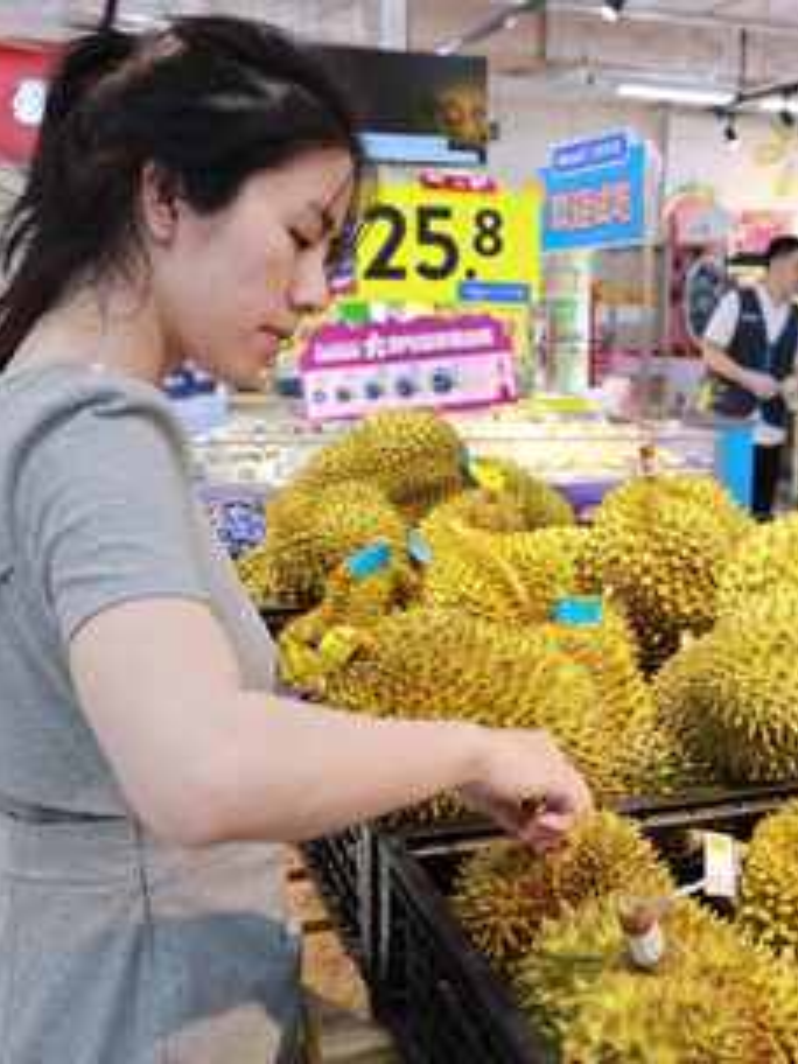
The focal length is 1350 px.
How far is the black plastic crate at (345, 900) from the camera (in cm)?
143.8
